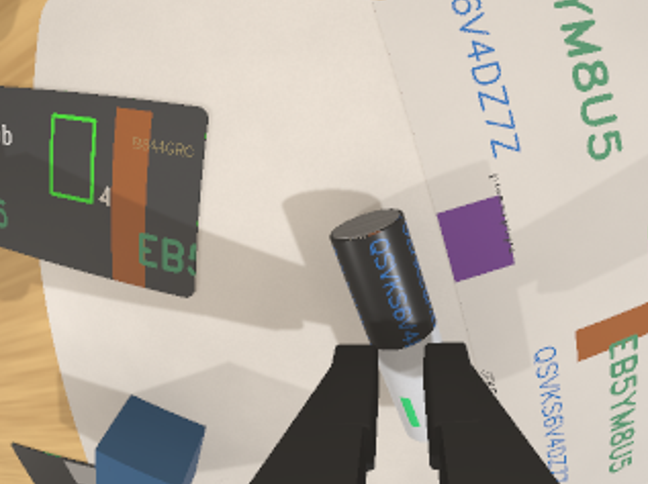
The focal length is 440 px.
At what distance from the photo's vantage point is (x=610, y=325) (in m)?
0.116

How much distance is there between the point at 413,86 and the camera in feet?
0.327

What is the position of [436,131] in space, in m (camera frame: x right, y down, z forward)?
(0.027, -0.027, 0.103)

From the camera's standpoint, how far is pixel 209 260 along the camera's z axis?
0.121 m

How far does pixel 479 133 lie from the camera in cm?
10.2

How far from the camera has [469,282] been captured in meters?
0.115

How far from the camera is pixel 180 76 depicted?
0.343 ft

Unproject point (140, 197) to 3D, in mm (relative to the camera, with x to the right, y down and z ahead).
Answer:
(-51, -12, 116)

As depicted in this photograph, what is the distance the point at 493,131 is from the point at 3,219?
15.5cm

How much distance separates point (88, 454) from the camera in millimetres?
159

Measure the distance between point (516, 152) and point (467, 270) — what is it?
3.4 cm

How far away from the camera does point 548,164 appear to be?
0.335ft

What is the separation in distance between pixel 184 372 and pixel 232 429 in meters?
0.027
